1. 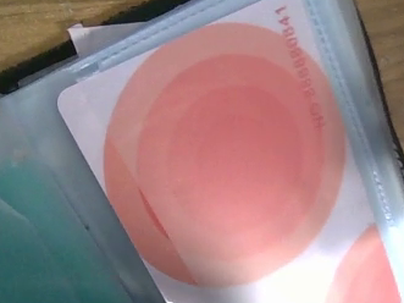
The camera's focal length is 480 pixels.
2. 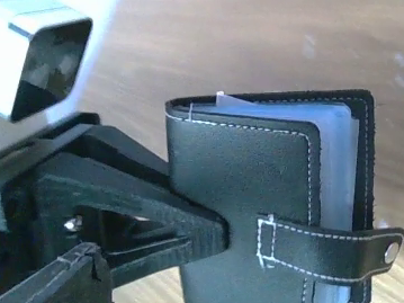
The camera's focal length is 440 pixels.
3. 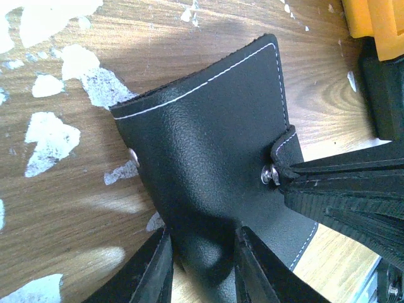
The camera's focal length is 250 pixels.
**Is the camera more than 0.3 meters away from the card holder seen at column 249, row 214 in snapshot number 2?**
no

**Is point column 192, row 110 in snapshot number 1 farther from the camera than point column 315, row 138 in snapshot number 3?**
no

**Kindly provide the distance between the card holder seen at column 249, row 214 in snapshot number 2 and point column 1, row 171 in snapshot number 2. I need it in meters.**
0.099

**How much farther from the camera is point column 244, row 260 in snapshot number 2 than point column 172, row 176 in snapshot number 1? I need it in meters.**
0.091

